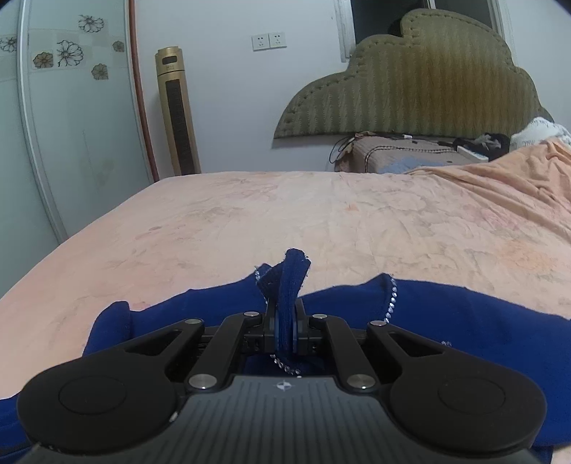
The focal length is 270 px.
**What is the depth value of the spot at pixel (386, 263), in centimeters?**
32.3 cm.

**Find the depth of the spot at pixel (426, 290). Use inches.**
10.2 in.

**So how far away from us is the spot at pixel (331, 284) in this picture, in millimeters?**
298 mm.

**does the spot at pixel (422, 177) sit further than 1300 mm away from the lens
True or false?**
False.

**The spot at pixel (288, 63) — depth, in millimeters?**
1215 mm.

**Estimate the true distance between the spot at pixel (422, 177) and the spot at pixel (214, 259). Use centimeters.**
52.1 cm.

